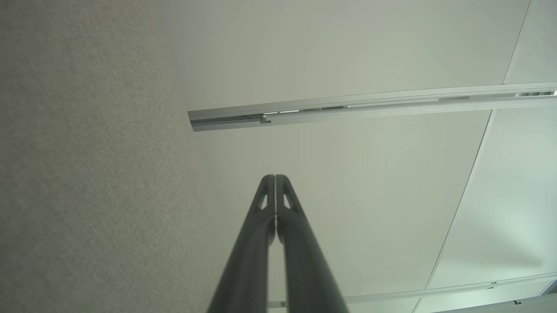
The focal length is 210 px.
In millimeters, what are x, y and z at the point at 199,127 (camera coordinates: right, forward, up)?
(-272, 708, 123)

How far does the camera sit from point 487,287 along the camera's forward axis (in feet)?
3.865

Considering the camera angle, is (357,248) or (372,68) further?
(357,248)

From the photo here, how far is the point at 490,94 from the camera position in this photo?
0.654 m

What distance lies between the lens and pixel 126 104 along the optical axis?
0.204 meters

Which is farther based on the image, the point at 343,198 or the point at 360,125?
the point at 343,198

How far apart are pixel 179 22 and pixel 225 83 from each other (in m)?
0.190

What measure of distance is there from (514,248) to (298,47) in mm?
1454

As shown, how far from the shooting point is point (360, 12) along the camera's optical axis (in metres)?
0.563

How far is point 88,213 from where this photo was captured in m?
0.151

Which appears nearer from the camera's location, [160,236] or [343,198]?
[160,236]

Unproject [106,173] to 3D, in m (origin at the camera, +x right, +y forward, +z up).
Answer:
(-0.144, 0.171, -0.008)

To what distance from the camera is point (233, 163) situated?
77.0 centimetres

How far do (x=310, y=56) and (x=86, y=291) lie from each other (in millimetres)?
657

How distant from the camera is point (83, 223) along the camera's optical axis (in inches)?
5.74

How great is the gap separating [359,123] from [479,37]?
1.366 ft

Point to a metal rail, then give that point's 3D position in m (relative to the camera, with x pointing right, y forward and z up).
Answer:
(347,106), at (0.220, 0.691, 0.186)

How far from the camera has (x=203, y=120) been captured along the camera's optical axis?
0.706 m
